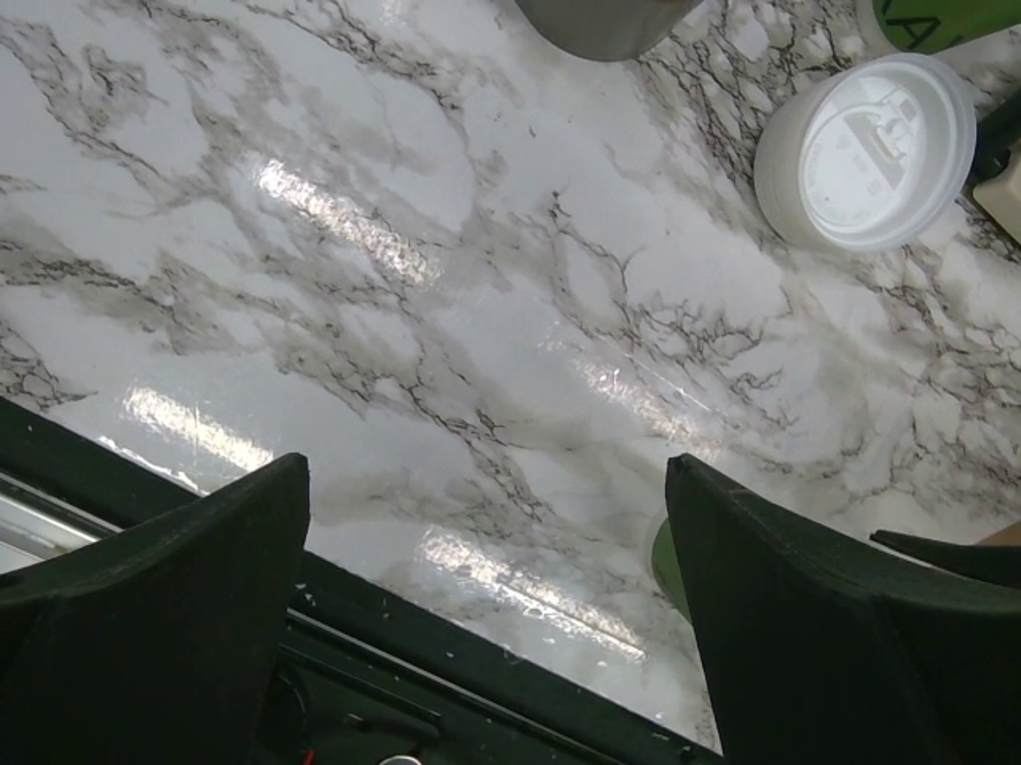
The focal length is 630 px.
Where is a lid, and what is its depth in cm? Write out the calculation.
Pixel: (887, 150)
Opposite edges: (887, 56), (887, 246)
Apparent size = 246 - 56 = 190 px
Real size ≈ 9.1 cm
Distance = focal length * real size / apparent size = 630 * 9.1 / 190 = 30.2 cm
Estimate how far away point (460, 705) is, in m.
0.340
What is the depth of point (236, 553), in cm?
10.9
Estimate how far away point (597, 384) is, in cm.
34.0
